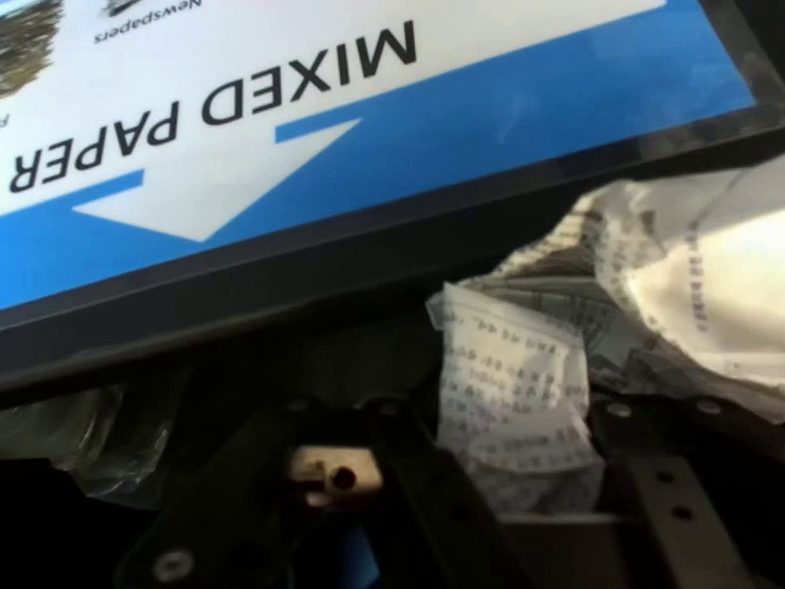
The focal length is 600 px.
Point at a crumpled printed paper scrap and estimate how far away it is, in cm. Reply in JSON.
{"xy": [519, 384], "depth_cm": 11.8}
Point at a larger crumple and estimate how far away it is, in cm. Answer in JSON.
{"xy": [727, 295], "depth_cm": 10.7}
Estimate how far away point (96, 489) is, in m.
0.34
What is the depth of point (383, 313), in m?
0.16
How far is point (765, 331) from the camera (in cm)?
10.7
